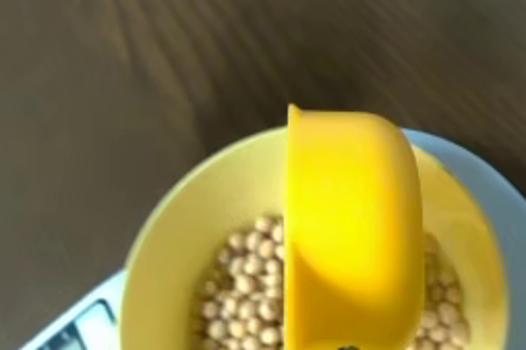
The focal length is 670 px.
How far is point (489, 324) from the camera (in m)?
0.194
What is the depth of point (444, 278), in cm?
22.1
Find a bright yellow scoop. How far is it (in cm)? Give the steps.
Location: (355, 288)
Edge pixels: (286, 244), (421, 244)
Size in pixels = 421 - 286 = 135 px
True size ≈ 2.9 cm
Depth = focal length · true size / size in pixels = 670 · 2.9 / 135 = 14.4 cm
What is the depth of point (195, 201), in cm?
24.3
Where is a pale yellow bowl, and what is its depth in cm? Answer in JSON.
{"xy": [230, 189], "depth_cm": 25.0}
